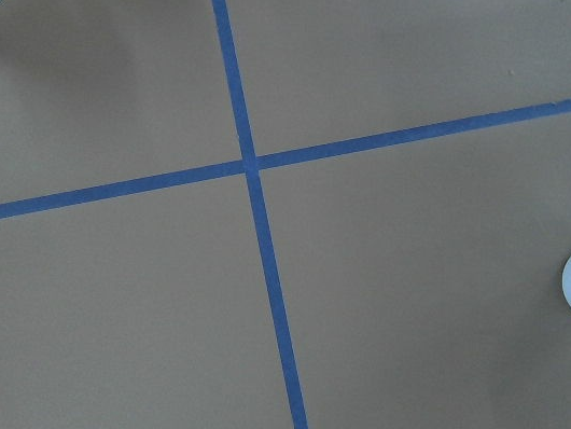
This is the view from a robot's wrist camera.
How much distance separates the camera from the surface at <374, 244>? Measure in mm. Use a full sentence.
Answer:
From the lens, the surface at <374, 244> is about 367 mm away.
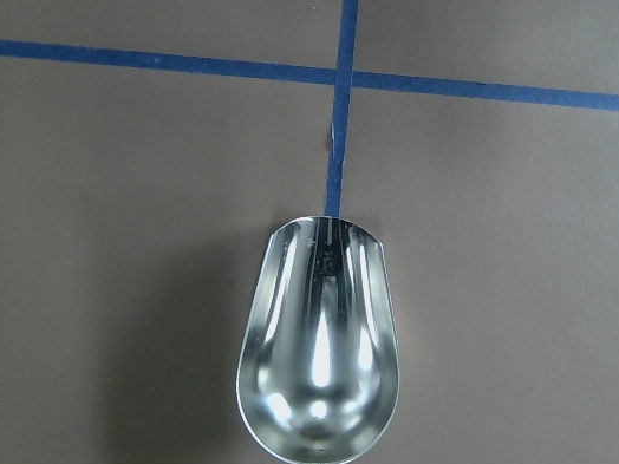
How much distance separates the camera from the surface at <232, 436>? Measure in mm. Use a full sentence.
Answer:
From the lens, the surface at <232, 436> is about 368 mm away.
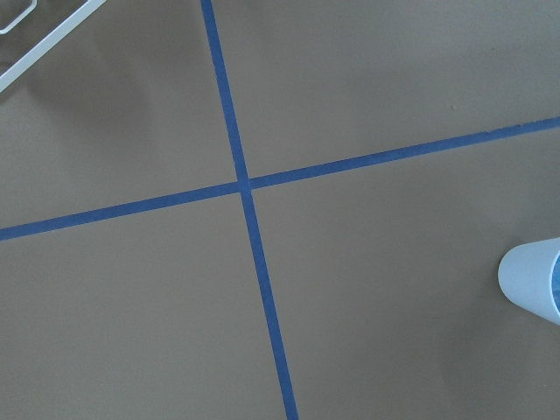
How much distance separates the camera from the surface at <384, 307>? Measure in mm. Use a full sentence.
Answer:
From the lens, the surface at <384, 307> is about 368 mm away.
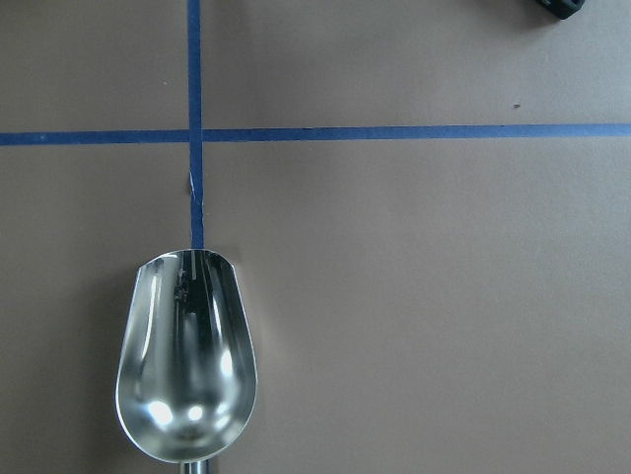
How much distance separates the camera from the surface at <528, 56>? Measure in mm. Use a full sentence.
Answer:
From the lens, the surface at <528, 56> is about 371 mm away.
